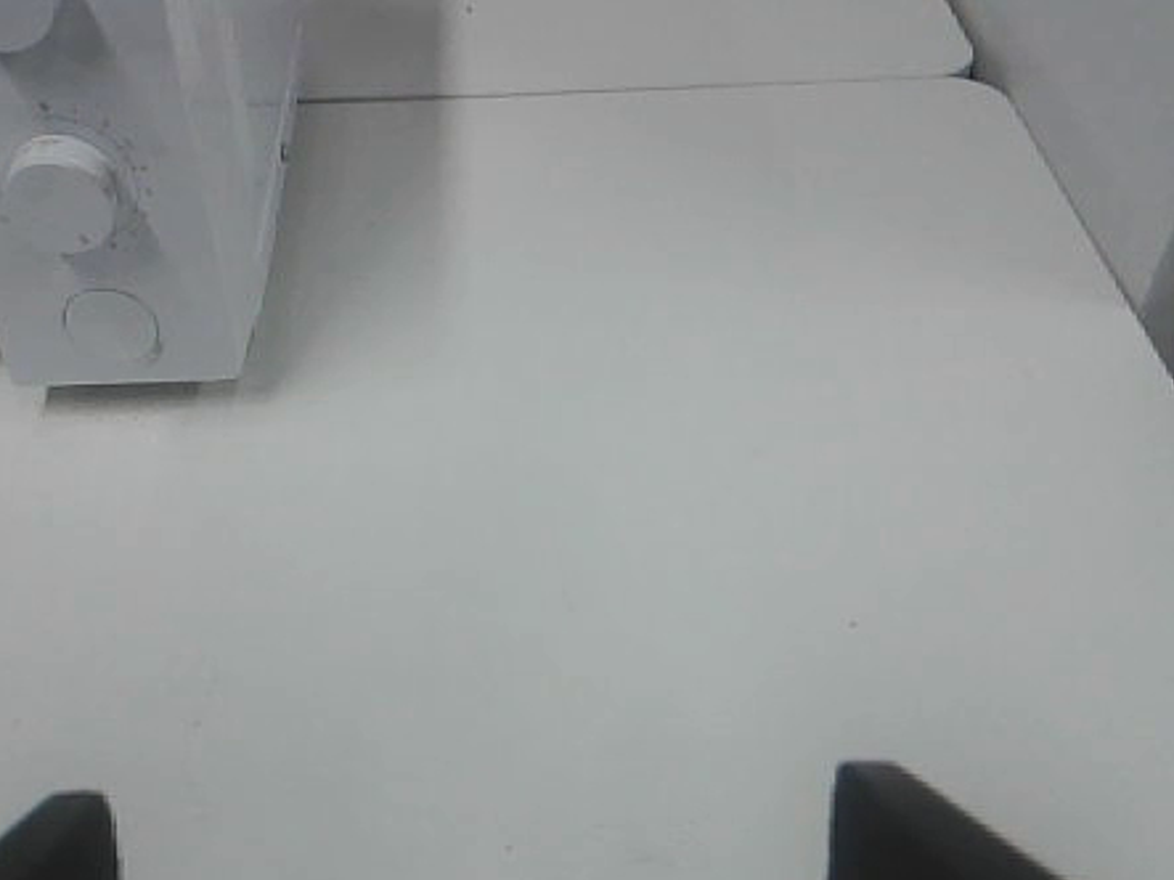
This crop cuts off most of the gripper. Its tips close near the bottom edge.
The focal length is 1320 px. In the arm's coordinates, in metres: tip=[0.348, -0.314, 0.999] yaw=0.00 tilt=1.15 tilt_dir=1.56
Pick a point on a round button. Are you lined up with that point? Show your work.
Round button: at (115, 324)
Going straight down, the gripper lands: below the picture
Offset right in the picture ≈ -0.112 m
Offset up in the picture ≈ 0.338 m
Picture right, in the arm's axes = (cos(yaw), sin(yaw)) = (cos(0.00), sin(0.00)) = (1.000, 0.000)
Picture up, in the arm's axes = (-sin(yaw), cos(yaw)) = (0.000, 1.000)
Move = offset right · picture right + offset up · picture up = -0.112 · (1.000, 0.000) + 0.338 · (0.000, 1.000) = (-0.112, 0.338) m
Goal = tip + move = (0.348, -0.314) + (-0.112, 0.338) = (0.236, 0.024) m
Length of the move = √((-0.112)² + 0.338²) = 0.356 m
Lined up (within 0.02 m)? 0.356 ≥ 0.02, so no
